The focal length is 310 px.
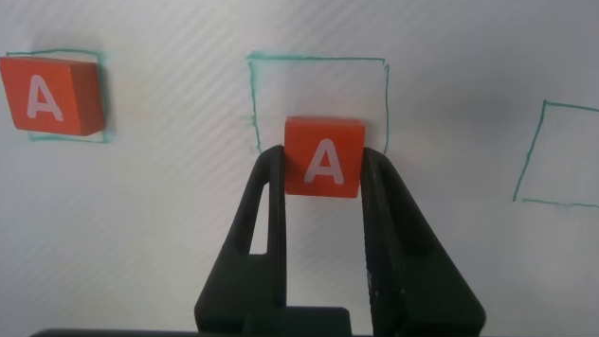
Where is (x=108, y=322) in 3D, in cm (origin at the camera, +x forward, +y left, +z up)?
(18.7, 11.8, -9.5)

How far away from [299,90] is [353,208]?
0.06 meters

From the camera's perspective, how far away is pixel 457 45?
0.12 m

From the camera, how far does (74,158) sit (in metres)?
0.15

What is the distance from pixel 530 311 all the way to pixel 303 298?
12.3 centimetres

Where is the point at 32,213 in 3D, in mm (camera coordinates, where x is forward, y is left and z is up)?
(162, 143, -24)

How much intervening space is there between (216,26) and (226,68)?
0.055ft

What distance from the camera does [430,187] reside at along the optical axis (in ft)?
0.47

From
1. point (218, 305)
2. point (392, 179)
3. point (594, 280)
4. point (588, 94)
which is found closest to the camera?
point (218, 305)

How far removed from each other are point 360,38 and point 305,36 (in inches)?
0.86

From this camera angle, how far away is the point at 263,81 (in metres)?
0.13

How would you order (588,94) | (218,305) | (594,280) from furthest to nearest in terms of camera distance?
(594,280)
(588,94)
(218,305)

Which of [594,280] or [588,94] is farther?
[594,280]

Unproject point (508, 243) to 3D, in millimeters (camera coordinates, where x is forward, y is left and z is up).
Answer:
(150, -103, -37)

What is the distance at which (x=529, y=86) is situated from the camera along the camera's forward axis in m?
0.12

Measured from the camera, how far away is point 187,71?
0.13 m

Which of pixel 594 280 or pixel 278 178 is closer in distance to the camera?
pixel 278 178

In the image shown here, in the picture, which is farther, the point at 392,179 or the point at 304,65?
the point at 304,65

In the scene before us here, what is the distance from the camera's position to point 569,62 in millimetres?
120

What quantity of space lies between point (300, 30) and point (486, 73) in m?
0.08

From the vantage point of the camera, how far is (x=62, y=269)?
0.17m

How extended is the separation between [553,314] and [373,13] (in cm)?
18.2

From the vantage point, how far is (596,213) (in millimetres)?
142
